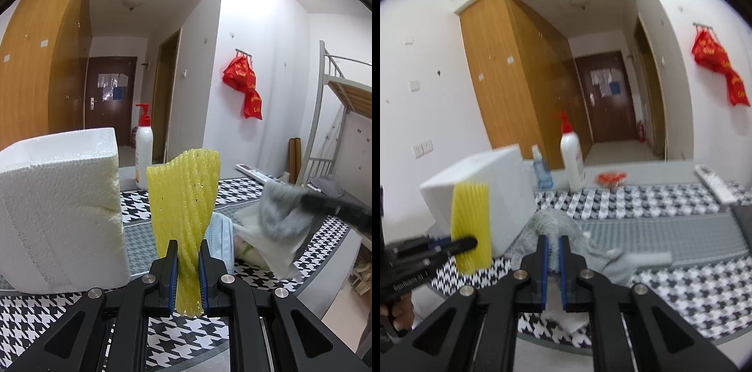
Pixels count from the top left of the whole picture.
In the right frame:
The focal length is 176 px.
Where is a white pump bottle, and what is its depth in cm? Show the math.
Pixel: (572, 160)
Edges: (564, 113), (578, 191)
Span in pixels = sqrt((578 - 564)^2 + (191 - 113)^2) = 79 px
Physical span: about 19.9 cm
Distance = focal length * physical span / span in pixels = 176 * 19.9 / 79 = 44.3 cm
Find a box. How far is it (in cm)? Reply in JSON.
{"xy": [509, 196], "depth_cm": 32.7}
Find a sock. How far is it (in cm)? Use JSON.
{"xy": [552, 225], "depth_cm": 14.1}
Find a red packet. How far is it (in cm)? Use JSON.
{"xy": [611, 177], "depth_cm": 42.8}
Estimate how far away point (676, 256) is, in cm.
20.2
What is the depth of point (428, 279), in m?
0.12
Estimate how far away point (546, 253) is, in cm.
10.2
